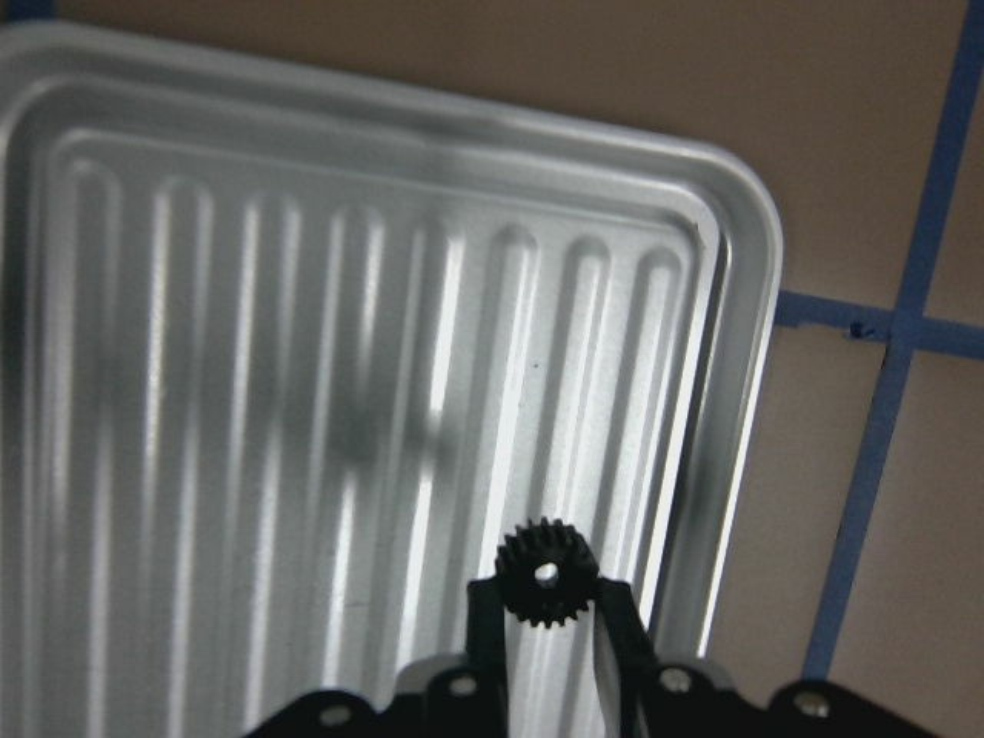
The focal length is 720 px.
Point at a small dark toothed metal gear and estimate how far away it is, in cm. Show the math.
Position in the image: (545, 565)
Edges: (529, 522), (562, 621)
Size in pixels = √((562 − 529)² + (621 − 522)²) = 104 px
True size ≈ 2.2 cm
Distance = focal length × true size / size in pixels = 720 × 2.2 / 104 = 15.2 cm
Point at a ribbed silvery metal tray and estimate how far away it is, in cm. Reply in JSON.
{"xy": [340, 326], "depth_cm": 18.2}
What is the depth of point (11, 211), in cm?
16.2
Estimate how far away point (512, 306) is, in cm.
18.9
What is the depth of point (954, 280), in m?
0.214
